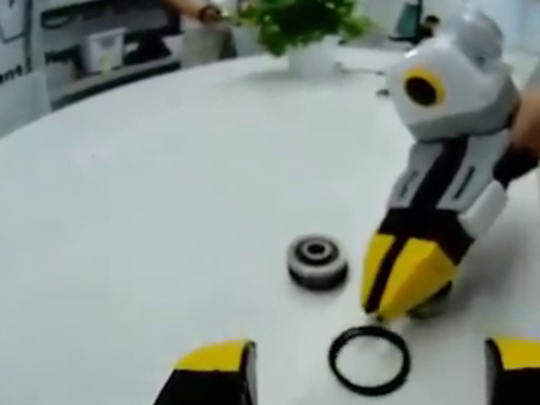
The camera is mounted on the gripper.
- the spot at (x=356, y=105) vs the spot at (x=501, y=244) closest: spot at (x=501, y=244)
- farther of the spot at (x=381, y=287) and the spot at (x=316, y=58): spot at (x=316, y=58)
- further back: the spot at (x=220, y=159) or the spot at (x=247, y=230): spot at (x=220, y=159)
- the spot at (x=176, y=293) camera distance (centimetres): 22.0
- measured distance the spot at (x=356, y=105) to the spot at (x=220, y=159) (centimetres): 33.6
